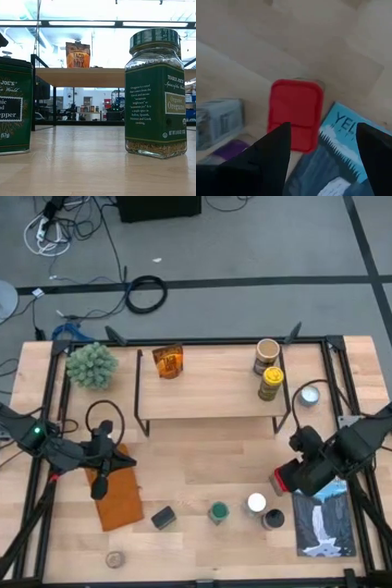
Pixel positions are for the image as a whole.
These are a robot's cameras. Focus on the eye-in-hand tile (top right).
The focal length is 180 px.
In a straight line, how far is the red tin located at (295, 113) from the fingertips in cm? Leave out the unit.
Answer:
5.5
Which gripper-frame move puts the fingers right at the blue-and-white book located at (349, 141) in cm?
Answer:
4.5 to the right; 7.8 down; 10.1 forward
